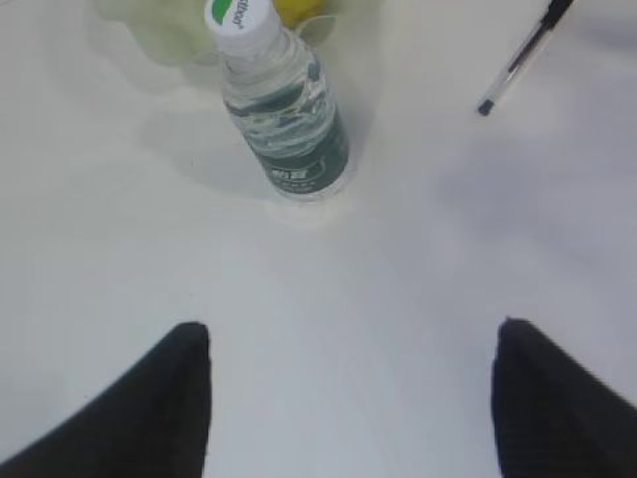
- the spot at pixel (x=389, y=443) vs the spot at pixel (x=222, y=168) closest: the spot at pixel (x=389, y=443)
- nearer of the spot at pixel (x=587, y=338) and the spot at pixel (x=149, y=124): the spot at pixel (x=587, y=338)
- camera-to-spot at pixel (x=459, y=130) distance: 18 inches
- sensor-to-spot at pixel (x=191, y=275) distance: 18 inches
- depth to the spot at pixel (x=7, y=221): 19 inches
